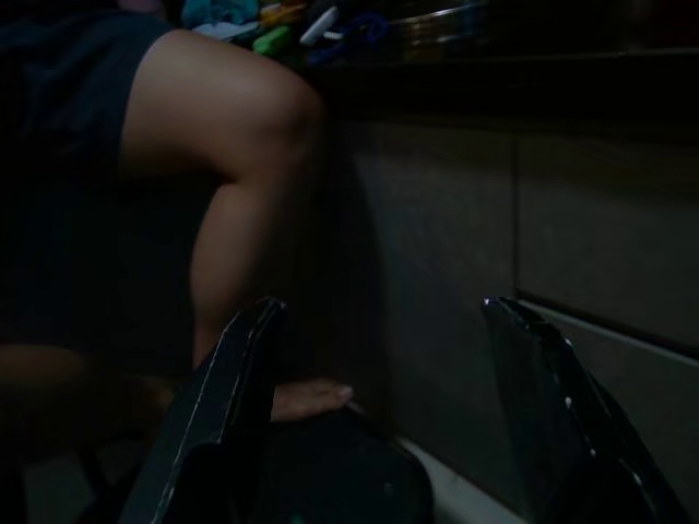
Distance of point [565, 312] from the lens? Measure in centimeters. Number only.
44.6
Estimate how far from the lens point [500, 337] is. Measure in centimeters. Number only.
10.5
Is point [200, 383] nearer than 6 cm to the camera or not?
No.
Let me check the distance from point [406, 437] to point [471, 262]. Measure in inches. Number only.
21.5
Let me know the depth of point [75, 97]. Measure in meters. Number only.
0.476
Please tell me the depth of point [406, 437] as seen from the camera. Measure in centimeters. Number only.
90.4
